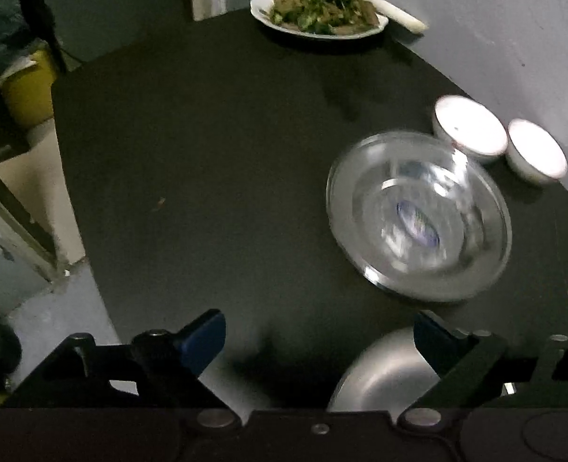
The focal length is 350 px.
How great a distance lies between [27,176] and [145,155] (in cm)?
134.7

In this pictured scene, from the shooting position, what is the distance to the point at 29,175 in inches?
48.07

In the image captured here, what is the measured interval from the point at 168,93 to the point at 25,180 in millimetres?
1304

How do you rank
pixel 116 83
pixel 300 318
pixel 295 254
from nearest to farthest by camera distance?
1. pixel 300 318
2. pixel 295 254
3. pixel 116 83

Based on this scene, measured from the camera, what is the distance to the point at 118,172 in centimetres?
30.6

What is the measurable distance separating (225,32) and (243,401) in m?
0.450

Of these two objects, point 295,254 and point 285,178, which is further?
point 285,178

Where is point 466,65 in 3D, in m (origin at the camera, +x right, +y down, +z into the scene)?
(0.231, -0.216, 0.376)

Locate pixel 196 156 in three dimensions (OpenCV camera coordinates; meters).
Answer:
(-0.082, -0.069, 0.317)

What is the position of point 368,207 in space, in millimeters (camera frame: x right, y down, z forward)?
(68, -19, 279)

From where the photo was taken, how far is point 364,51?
0.424 m

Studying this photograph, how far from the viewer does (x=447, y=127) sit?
0.304 metres

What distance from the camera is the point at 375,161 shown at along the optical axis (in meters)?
0.291

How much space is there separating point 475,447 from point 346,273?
22.1 cm

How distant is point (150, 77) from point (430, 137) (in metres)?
0.325

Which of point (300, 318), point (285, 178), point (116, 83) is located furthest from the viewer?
point (116, 83)

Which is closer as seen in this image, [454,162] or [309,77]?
[454,162]

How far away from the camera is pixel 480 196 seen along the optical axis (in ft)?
0.905

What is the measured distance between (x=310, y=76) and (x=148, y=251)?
26.8cm

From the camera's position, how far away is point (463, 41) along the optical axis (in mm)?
358

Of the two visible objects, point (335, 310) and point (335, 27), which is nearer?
point (335, 310)

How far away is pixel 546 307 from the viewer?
24.8 centimetres

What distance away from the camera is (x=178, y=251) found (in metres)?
0.269
